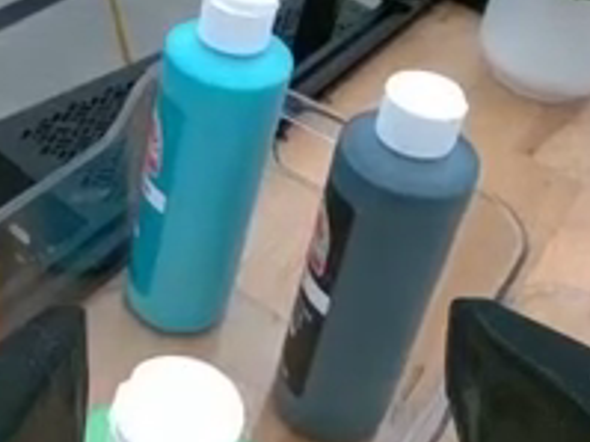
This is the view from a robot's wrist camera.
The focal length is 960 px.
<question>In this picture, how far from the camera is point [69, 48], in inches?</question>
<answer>The depth is 83.8 in.</answer>
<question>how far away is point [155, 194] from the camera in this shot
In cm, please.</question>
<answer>It's roughly 39.2 cm from the lens.</answer>
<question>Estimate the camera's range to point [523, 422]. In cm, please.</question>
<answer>About 9.1 cm.</answer>
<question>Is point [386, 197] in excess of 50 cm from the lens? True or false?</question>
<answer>false</answer>
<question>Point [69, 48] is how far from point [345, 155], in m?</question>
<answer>It comes to 1.910 m.</answer>
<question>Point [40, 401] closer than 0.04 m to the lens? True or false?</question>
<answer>false</answer>
